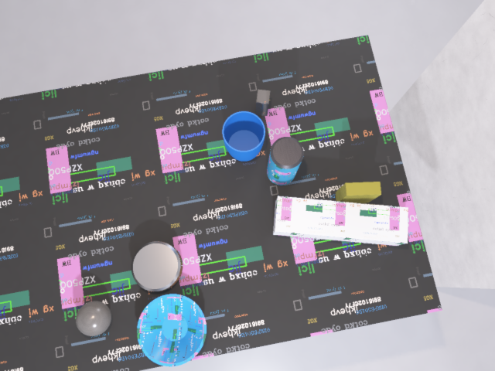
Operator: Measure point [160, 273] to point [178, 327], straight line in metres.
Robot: 0.101 m.
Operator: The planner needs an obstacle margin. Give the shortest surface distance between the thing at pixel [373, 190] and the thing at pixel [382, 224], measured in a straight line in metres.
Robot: 0.006 m.
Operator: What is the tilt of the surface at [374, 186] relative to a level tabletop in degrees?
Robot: 0°.
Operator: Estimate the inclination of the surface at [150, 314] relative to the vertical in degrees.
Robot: 44°.
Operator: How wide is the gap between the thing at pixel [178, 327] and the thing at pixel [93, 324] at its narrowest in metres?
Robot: 0.048 m.
